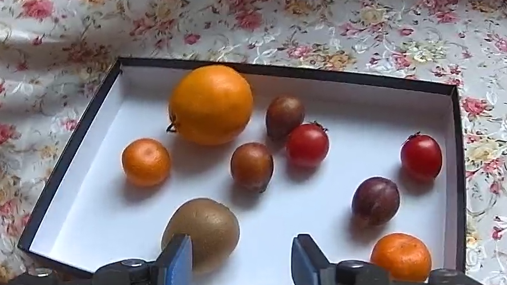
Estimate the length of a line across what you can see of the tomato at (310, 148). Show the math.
True size ≈ 3.5 cm
Opposite edges: (284, 148), (329, 148)
Apparent size = 329 - 284 = 45 px
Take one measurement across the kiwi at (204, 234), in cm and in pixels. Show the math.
True size ≈ 4.9 cm
Opposite edges: (173, 214), (231, 252)
Apparent size = √((231 - 173)² + (252 - 214)²) = 69 px
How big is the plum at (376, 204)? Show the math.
True size ≈ 3.6 cm
Opposite edges: (376, 176), (376, 226)
Apparent size = 226 - 176 = 50 px
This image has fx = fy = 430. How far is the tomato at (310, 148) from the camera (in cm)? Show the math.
Distance = focal length · true size / apparent size = 430 · 3.5 / 45 = 33.4 cm
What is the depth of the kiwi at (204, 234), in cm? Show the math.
Distance = focal length · true size / apparent size = 430 · 4.9 / 69 = 30.5 cm
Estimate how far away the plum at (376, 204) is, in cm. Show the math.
Distance = focal length · true size / apparent size = 430 · 3.6 / 50 = 31.0 cm
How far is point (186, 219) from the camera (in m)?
0.29
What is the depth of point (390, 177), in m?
0.33
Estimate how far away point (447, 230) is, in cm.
28.7
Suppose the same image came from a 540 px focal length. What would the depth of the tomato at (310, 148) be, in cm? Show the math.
Distance = focal length · true size / apparent size = 540 · 3.5 / 45 = 42.0 cm
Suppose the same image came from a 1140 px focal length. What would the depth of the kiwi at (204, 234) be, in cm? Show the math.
Distance = focal length · true size / apparent size = 1140 · 4.9 / 69 = 81.0 cm
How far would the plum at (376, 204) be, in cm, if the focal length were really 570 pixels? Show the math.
Distance = focal length · true size / apparent size = 570 · 3.6 / 50 = 41.0 cm
